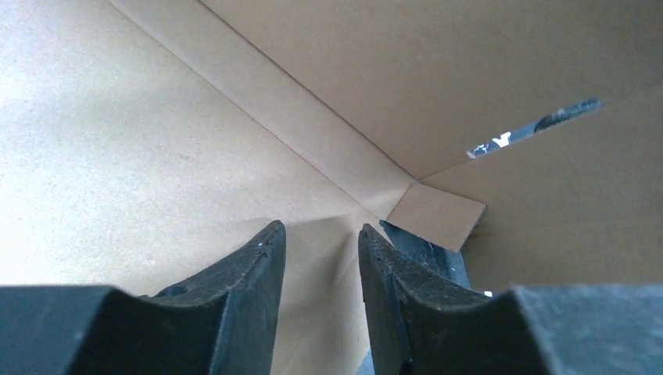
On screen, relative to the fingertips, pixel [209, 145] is higher.
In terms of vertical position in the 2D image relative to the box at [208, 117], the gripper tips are further down.
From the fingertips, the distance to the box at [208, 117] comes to 7.2 centimeters.
